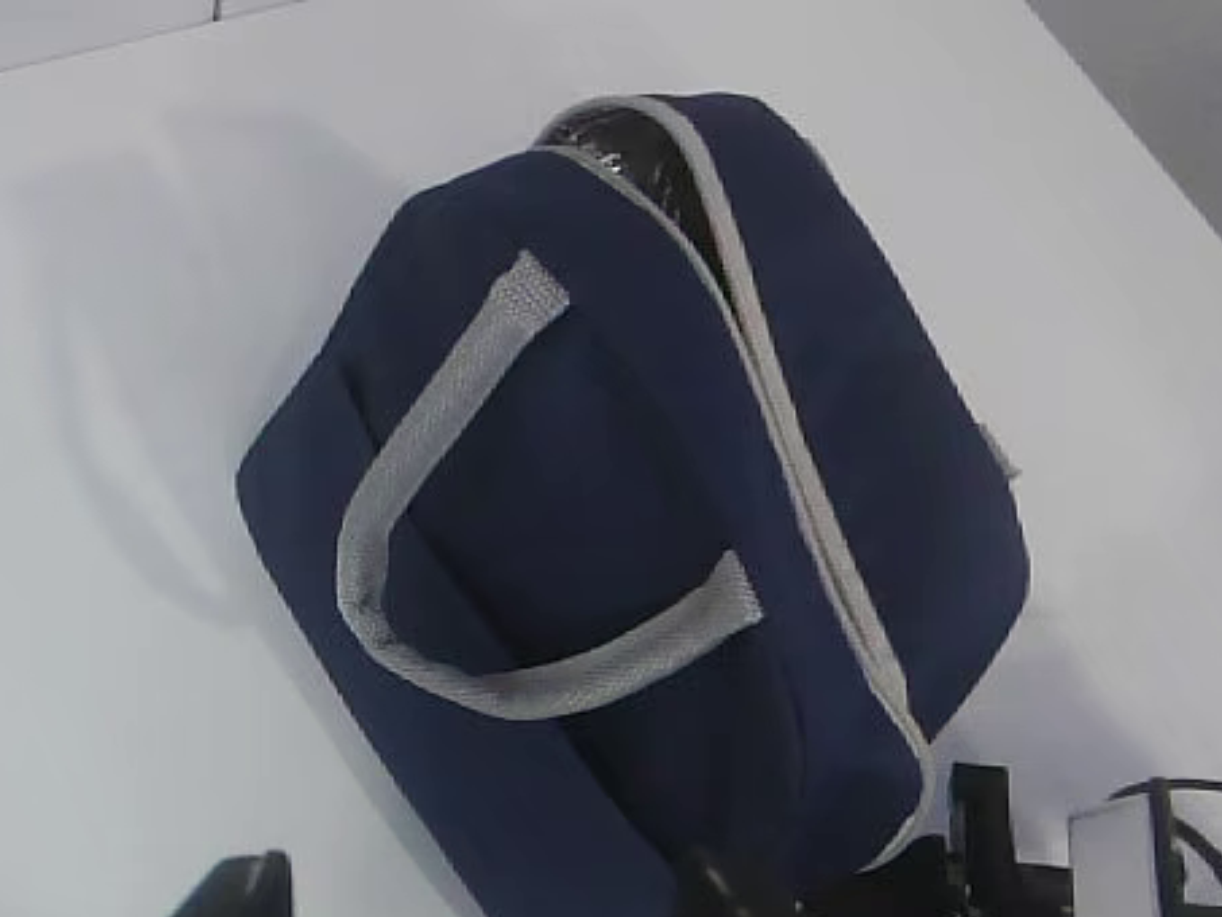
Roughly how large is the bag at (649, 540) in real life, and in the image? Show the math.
Actual size ≈ 22.9 cm
Endpoints: (440, 184), (846, 875)
Size in the image = √((846 - 440)² + (875 - 184)²) = 801 px
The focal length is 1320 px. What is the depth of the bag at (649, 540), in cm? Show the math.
Depth = focal length · actual size / size in the image = 1320 · 22.9 / 801 = 37.7 cm
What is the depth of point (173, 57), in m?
0.63
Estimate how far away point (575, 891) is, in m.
0.43
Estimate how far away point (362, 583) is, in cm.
40.8
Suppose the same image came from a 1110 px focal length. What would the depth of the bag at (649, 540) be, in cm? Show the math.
Depth = focal length · actual size / size in the image = 1110 · 22.9 / 801 = 31.7 cm
